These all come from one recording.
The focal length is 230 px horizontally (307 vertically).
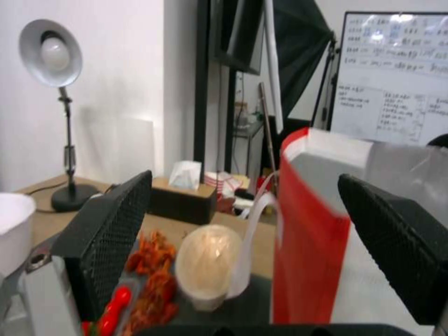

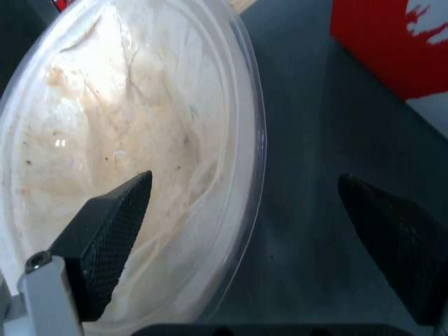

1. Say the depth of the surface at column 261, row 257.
About 13.5 centimeters
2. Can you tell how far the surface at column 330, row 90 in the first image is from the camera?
About 244.6 centimeters
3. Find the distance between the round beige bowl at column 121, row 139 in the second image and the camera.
About 17.8 centimeters
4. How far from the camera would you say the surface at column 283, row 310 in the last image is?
About 12.2 centimeters
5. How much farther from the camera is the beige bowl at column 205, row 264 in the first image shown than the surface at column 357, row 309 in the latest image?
42.7 centimeters
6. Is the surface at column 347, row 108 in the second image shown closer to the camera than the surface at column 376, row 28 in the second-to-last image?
Yep
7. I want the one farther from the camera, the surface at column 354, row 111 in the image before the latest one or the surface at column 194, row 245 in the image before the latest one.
The surface at column 354, row 111 in the image before the latest one
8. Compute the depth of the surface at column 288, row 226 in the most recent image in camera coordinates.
About 13.7 centimeters
